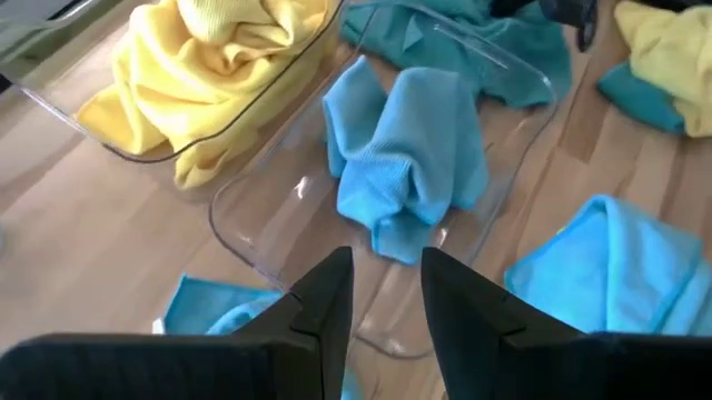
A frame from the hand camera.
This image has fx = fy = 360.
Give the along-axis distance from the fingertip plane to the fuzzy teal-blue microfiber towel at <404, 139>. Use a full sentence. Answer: The forward offset of the fuzzy teal-blue microfiber towel at <404, 139> from the gripper's fingertips along the approach axis is 6.7 inches.
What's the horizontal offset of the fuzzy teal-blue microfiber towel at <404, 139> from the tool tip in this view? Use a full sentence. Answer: The horizontal offset in the image from the tool tip to the fuzzy teal-blue microfiber towel at <404, 139> is 0.9 inches right.
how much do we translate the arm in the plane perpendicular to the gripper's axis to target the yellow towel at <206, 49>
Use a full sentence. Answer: To point right at the yellow towel at <206, 49>, I need to shift 5.1 inches left and 2.9 inches up.
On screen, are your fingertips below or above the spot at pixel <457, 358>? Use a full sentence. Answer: In the image, the fingertips are above the spot at pixel <457, 358>.
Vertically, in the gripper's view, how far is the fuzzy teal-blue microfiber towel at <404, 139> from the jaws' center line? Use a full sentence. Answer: In the wrist camera image, the vertical offset of the fuzzy teal-blue microfiber towel at <404, 139> from the gripper's pointing line is 0.4 inches up.
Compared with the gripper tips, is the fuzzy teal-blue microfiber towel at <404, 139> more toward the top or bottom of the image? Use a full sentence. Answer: The fuzzy teal-blue microfiber towel at <404, 139> is nearer the top of the image than the gripper tips.
